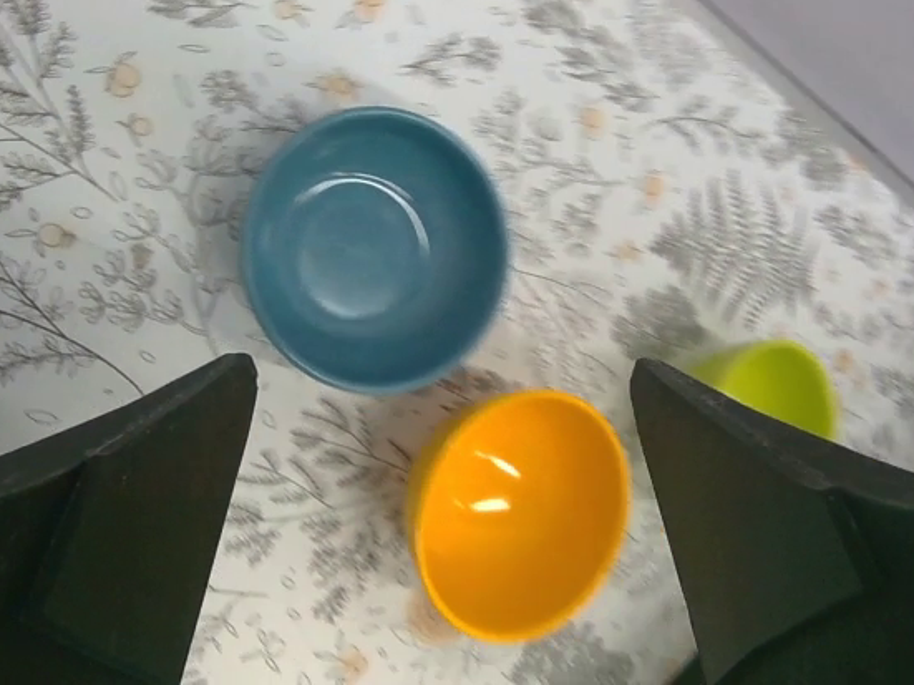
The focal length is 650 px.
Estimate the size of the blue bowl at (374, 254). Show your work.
Actual span ≈ 11.4 cm
Edges: (374, 108), (374, 392)
Span in the image = 392 - 108 = 284 px
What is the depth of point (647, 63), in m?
0.381
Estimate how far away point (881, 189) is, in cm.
49.2
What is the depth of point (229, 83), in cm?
27.6
